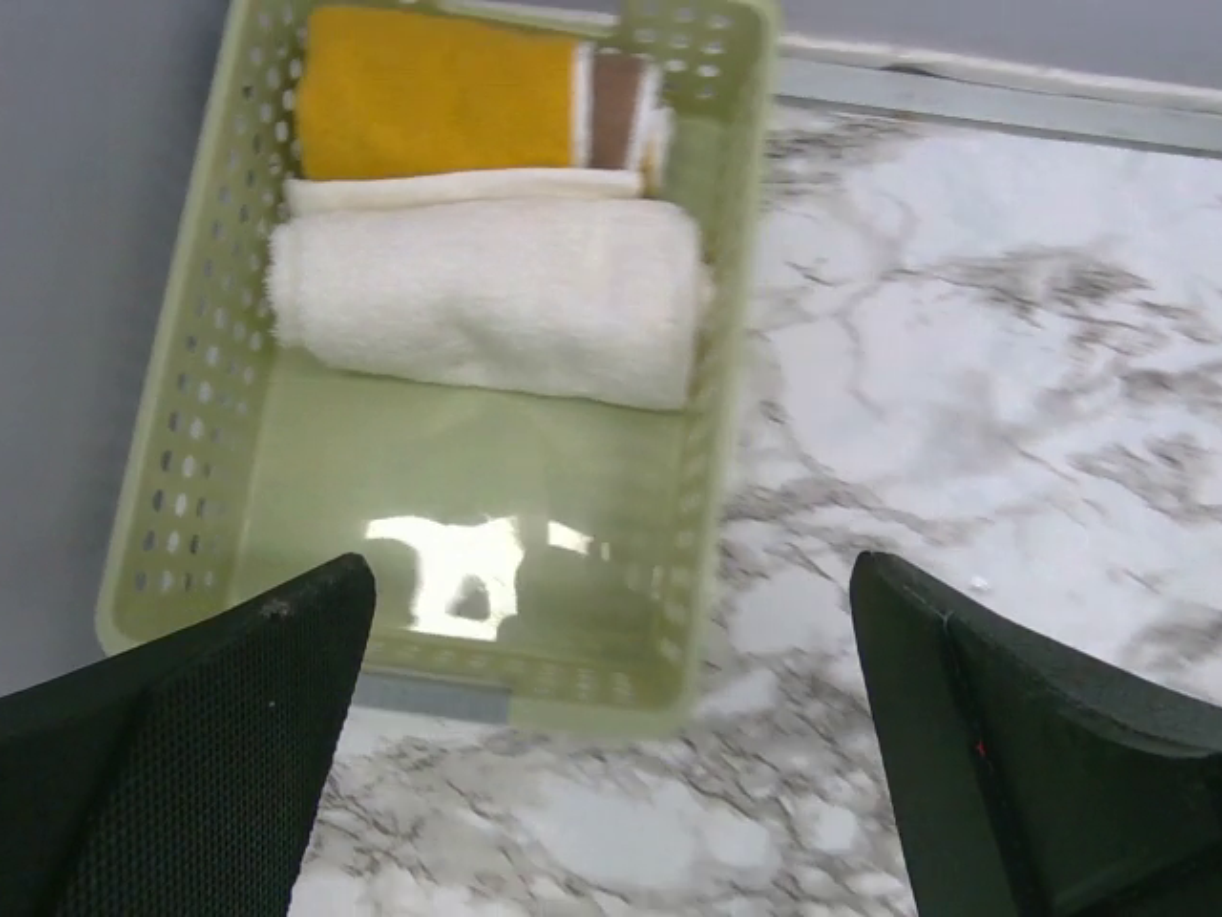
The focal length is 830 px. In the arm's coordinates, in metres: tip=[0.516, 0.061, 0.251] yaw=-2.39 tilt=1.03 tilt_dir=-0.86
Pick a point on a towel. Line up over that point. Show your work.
Towel: pixel (489, 295)
Spot straight below the gripper: (588, 588)
Error right in the picture ≈ -0.041 m
Error up in the picture ≈ 0.113 m
Picture right, in the arm's axes = (cos(yaw), sin(yaw)) = (cos(-2.39), sin(-2.39)) = (-0.731, -0.683)
Picture up, in the arm's axes = (-sin(yaw), cos(yaw)) = (0.683, -0.731)
Move = error right × picture right + error up × picture up = -0.041 × (-0.731, -0.683) + 0.113 × (0.683, -0.731) = (0.107, -0.055) m
New position = tip + move = (0.516, 0.061) + (0.107, -0.055) = (0.623, 0.006) m
Distance to move = √(0.107² + (-0.055)²) = 0.120 m
Lined up already (within 0.02 m)? 0.120 ≥ 0.02, so no
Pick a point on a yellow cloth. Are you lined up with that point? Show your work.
Yellow cloth: pixel (432, 94)
Spot straight below the gripper: (588, 588)
Error right in the picture ≈ -0.065 m
Error up in the picture ≈ 0.192 m
Picture right, in the arm's axes = (cos(yaw), sin(yaw)) = (cos(-2.39), sin(-2.39)) = (-0.731, -0.683)
Picture up, in the arm's axes = (-sin(yaw), cos(yaw)) = (0.683, -0.731)
Move = error right × picture right + error up × picture up = -0.065 × (-0.731, -0.683) + 0.192 × (0.683, -0.731) = (0.179, -0.096) m
New position = tip + move = (0.516, 0.061) + (0.179, -0.096) = (0.695, -0.035) m
Distance to move = √(0.179² + (-0.096)²) = 0.203 m
Lined up (within 0.02 m)? 0.203 ≥ 0.02, so no
